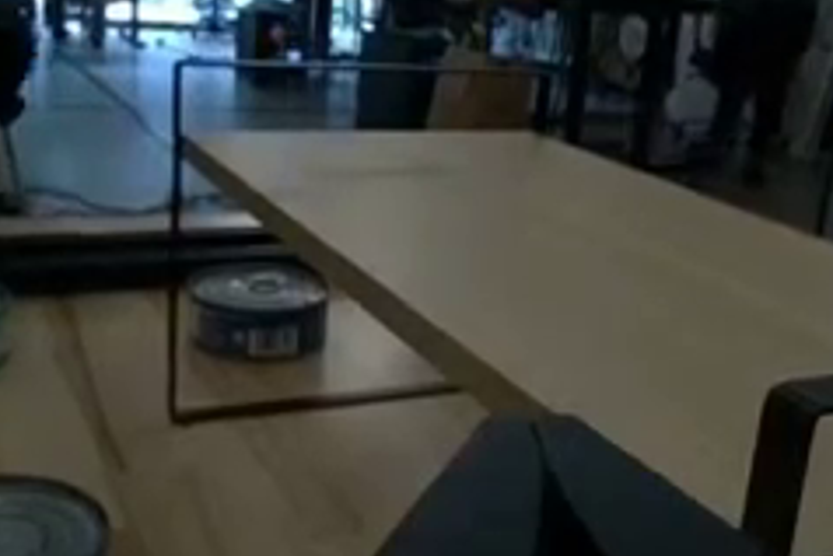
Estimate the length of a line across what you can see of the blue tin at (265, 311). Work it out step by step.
Physical span: about 7.6 cm
Edges: (197, 311), (327, 311)
Span in pixels = 327 - 197 = 130 px
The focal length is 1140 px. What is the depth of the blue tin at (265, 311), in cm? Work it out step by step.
Depth = focal length * physical span / span in pixels = 1140 * 7.6 / 130 = 66.6 cm
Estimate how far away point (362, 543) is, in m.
0.47
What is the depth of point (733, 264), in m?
0.39
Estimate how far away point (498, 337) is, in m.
0.29
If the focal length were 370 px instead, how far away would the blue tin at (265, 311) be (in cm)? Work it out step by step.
Depth = focal length * physical span / span in pixels = 370 * 7.6 / 130 = 21.6 cm
